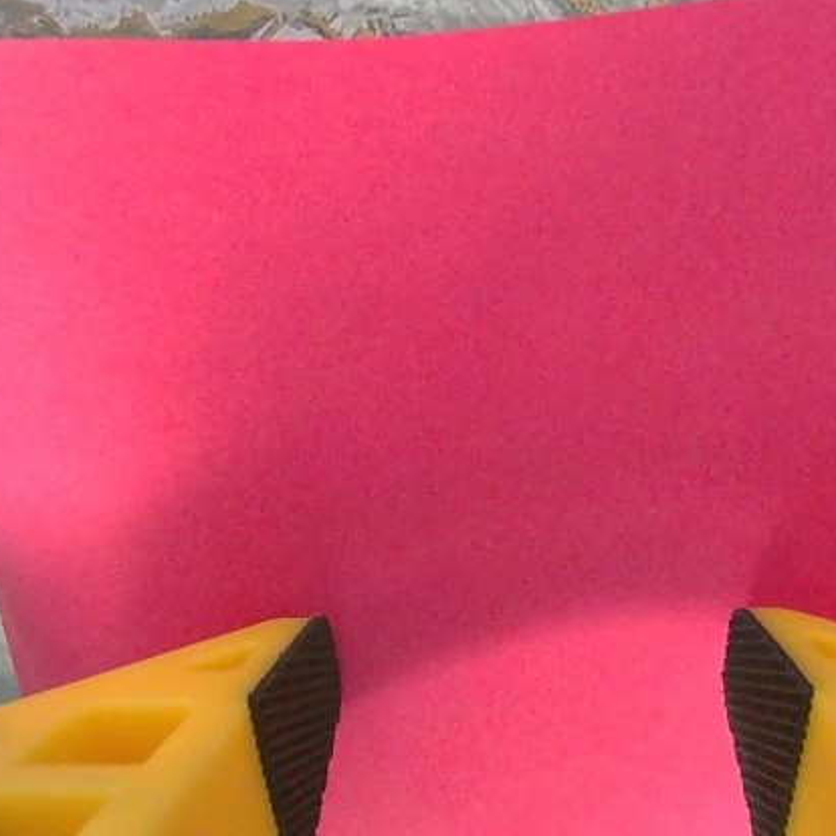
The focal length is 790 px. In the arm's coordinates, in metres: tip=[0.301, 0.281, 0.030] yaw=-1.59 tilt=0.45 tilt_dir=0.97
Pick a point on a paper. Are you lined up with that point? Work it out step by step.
Paper: at (530, 350)
Where the gripper would land: (567, 597)
Error right in the image ≈ -0.005 m
Error up in the image ≈ 0.034 m
Image right, in the arm's axes = (cos(yaw), sin(yaw)) = (cos(-1.59), sin(-1.59)) = (-0.019, -1.000)
Image up, in the arm's axes = (-sin(yaw), cos(yaw)) = (1.000, -0.019)
Move = error right × image right + error up × image up = -0.005 × (-0.019, -1.000) + 0.034 × (1.000, -0.019) = (0.034, 0.004) m
New position = tip + move = (0.301, 0.281) + (0.034, 0.004) = (0.335, 0.285) m
Length of the move = √(0.034² + 0.004²) = 0.034 m
Lined up (within 0.02 m)? 0.034 ≥ 0.02, so no
